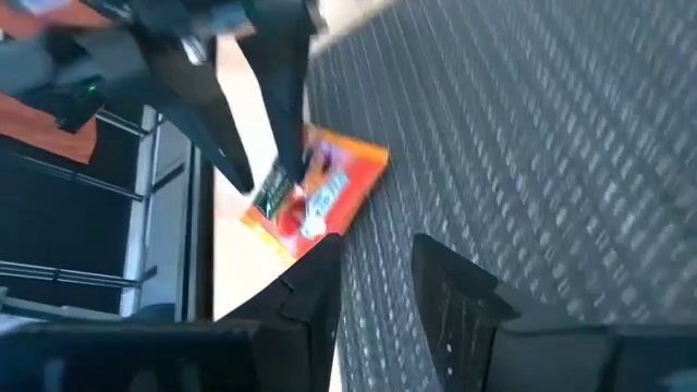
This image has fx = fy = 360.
depth reading for the sachet @ <321, 196> ... 16.9 cm
lateral gap to the sachet @ <321, 196> ... 2.3 cm to the left
